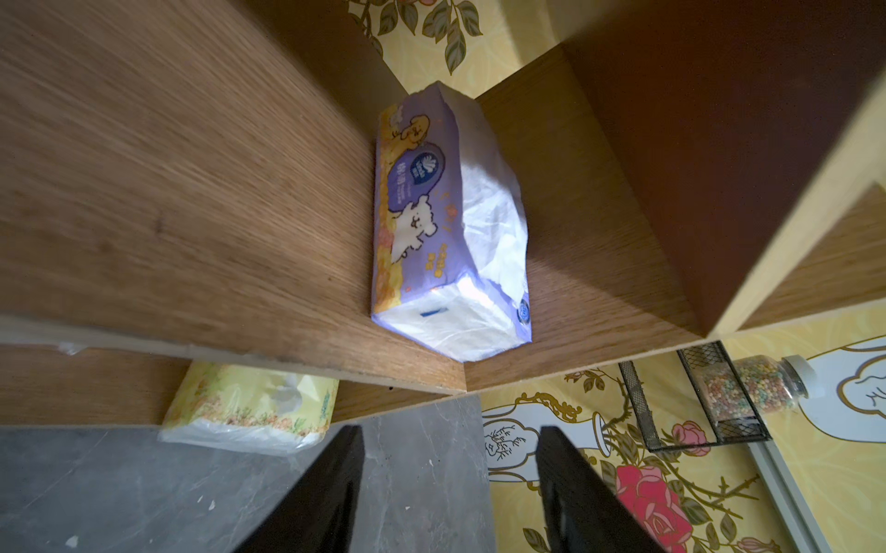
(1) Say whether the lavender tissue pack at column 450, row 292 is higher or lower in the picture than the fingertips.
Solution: Higher.
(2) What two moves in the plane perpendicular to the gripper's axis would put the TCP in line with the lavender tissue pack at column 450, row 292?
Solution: Right: 0.2 centimeters and up: 2.1 centimeters.
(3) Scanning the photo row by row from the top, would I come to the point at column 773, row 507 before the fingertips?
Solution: No.
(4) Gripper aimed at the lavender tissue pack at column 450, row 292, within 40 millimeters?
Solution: yes
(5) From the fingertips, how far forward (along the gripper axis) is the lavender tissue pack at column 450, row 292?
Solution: Roughly 4.9 centimeters.
